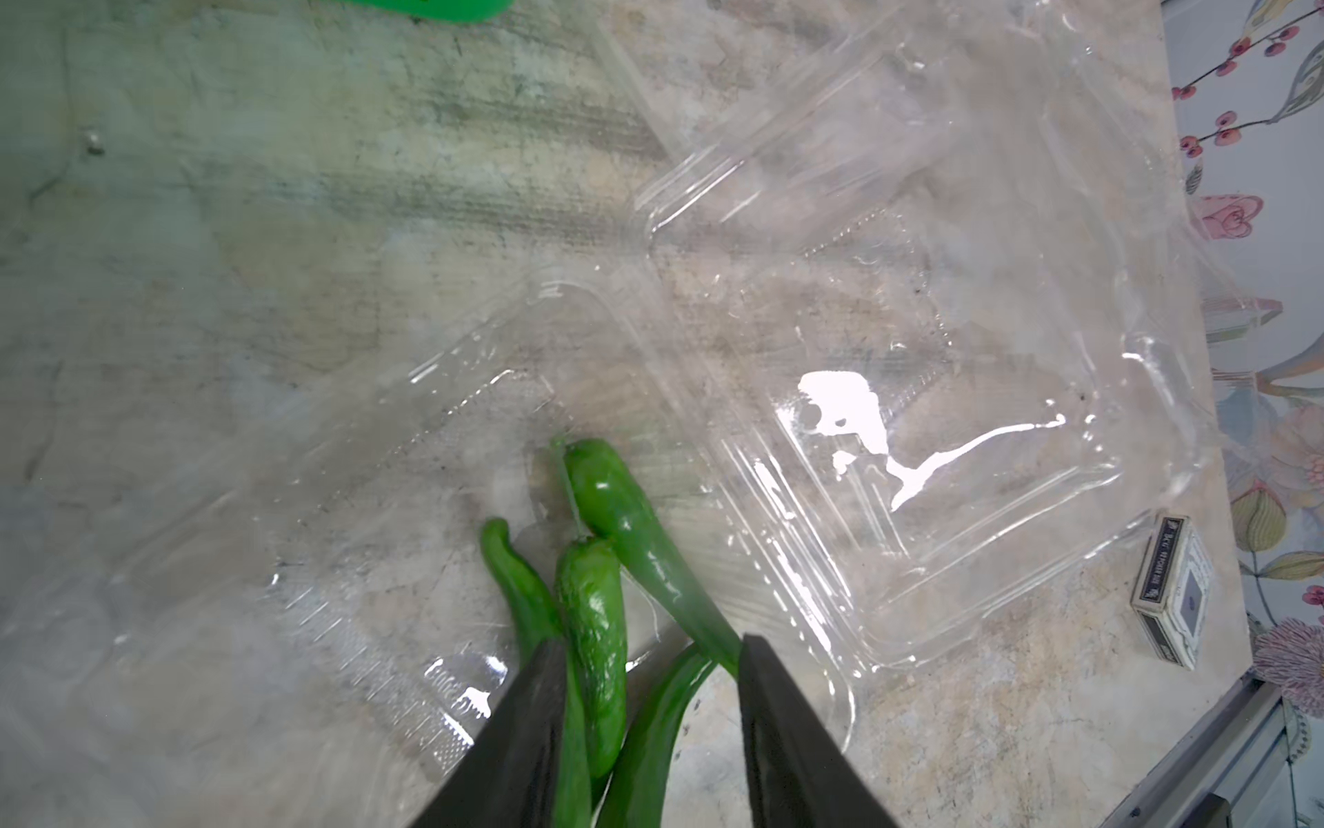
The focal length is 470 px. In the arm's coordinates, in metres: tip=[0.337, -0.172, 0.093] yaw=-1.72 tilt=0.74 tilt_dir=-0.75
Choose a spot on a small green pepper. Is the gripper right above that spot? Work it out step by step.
Small green pepper: at (526, 593)
Where the gripper would land: (592, 613)
Offset right in the picture ≈ -0.014 m
Offset up in the picture ≈ 0.002 m
Picture right, in the arm's axes = (cos(yaw), sin(yaw)) = (cos(-1.72), sin(-1.72)) = (-0.149, -0.989)
Picture up, in the arm's axes = (-sin(yaw), cos(yaw)) = (0.989, -0.149)
Move = offset right × picture right + offset up × picture up = -0.014 × (-0.149, -0.989) + 0.002 × (0.989, -0.149) = (0.004, 0.014) m
New position = tip + move = (0.337, -0.172) + (0.004, 0.014) = (0.341, -0.158) m
Distance to move = √(0.004² + 0.014²) = 0.015 m
Lined up (within 0.02 m)? 0.015 < 0.02, so yes
